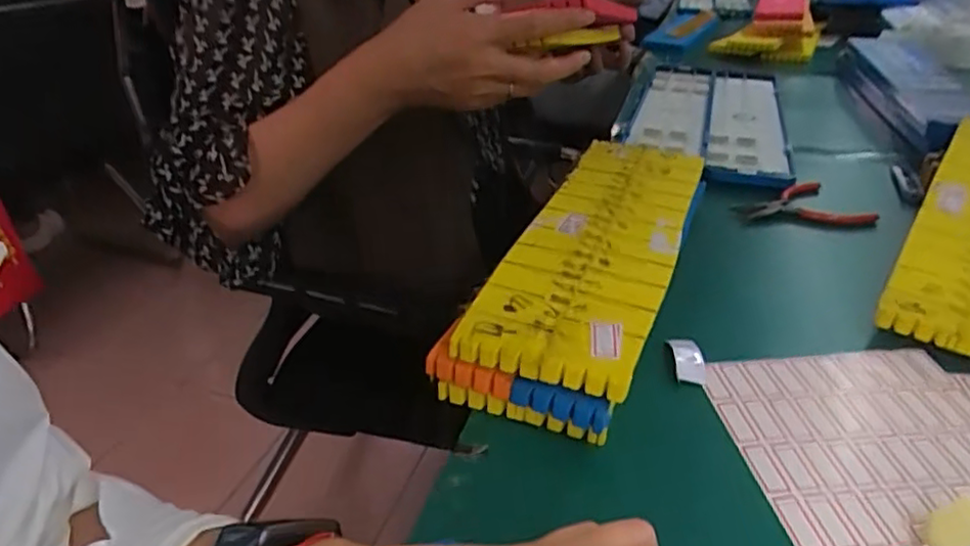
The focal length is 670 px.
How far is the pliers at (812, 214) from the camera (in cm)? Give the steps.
Opposite edges: (732, 207), (879, 218)
Physical span across the view ≈ 13.6 cm
Span in the image = √((879 - 732)² + (218 - 207)²) = 147 px
Distance = focal length · physical span / span in the image = 670 · 13.6 / 147 = 62.0 cm
